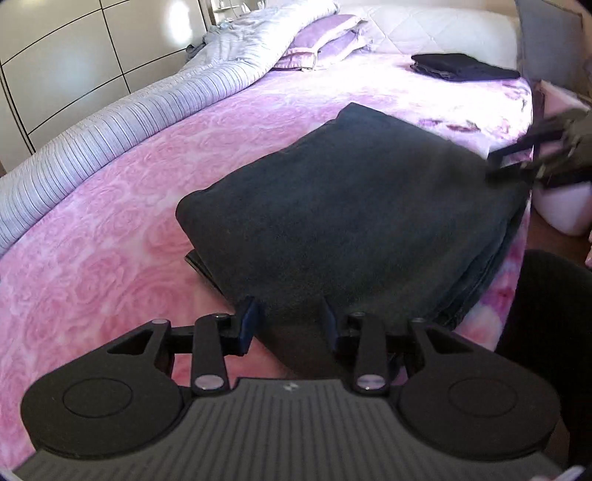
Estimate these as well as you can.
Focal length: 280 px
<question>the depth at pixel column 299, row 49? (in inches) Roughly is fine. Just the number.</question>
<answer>33</answer>
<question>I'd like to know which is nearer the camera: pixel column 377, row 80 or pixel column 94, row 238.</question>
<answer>pixel column 94, row 238</answer>
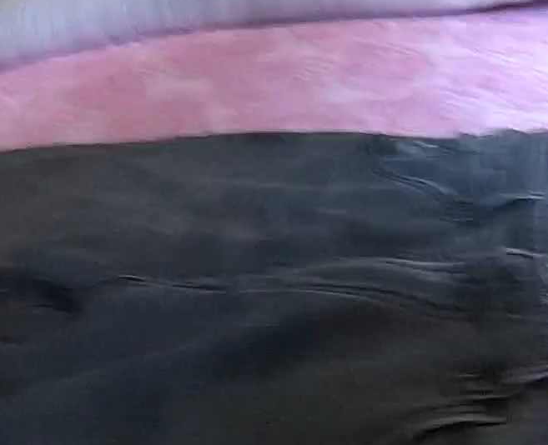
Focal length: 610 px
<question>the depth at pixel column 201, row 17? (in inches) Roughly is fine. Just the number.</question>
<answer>30</answer>
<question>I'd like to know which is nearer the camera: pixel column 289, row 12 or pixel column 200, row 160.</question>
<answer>pixel column 200, row 160</answer>
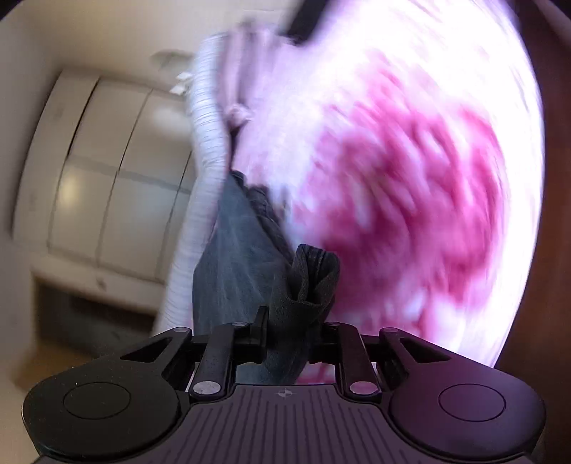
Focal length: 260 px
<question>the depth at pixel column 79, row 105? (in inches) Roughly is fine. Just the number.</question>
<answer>58</answer>
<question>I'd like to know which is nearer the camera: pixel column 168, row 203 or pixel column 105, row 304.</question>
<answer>pixel column 168, row 203</answer>
